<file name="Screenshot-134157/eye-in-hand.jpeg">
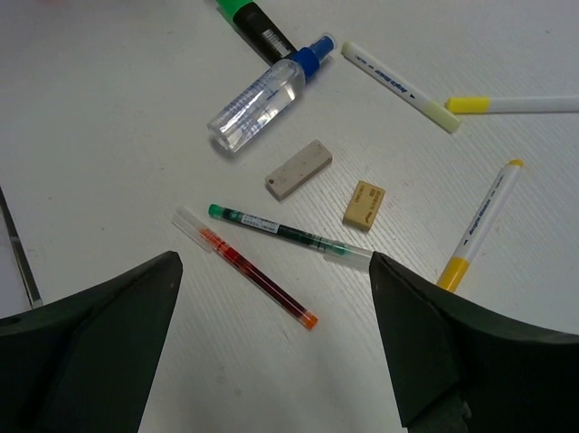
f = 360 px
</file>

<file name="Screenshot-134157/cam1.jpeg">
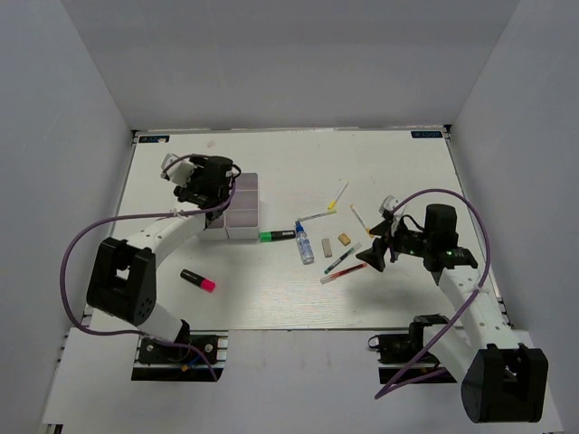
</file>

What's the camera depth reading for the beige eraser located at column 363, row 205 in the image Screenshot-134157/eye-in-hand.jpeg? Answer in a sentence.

That's 267 mm.

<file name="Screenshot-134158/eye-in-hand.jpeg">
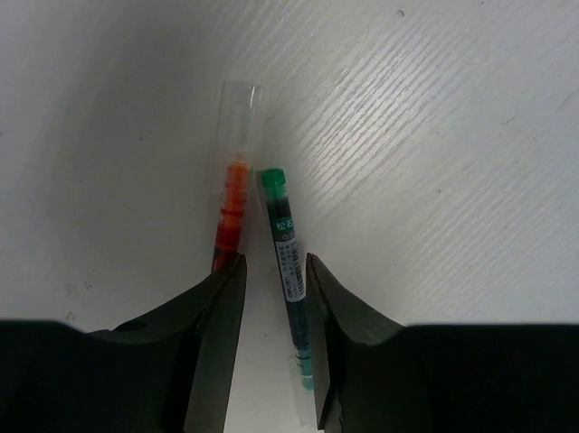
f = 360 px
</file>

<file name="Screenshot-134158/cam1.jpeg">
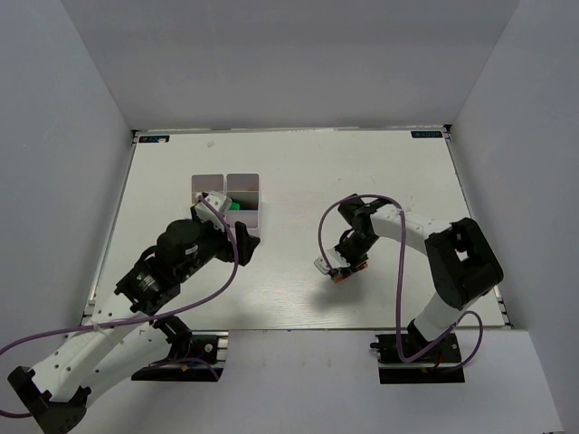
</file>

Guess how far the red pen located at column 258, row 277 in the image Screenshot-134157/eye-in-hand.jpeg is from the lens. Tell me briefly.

Around 266 mm.

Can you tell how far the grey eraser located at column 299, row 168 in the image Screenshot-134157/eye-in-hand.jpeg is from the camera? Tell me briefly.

283 mm or so.

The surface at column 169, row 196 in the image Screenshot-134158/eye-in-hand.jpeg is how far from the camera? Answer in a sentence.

The surface at column 169, row 196 in the image Screenshot-134158/eye-in-hand.jpeg sits about 147 mm away.

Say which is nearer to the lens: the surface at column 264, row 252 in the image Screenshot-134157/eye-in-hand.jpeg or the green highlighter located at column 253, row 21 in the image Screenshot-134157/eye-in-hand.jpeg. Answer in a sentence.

The surface at column 264, row 252 in the image Screenshot-134157/eye-in-hand.jpeg sits closer.

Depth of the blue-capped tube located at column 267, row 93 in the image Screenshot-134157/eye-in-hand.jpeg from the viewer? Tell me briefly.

288 mm.

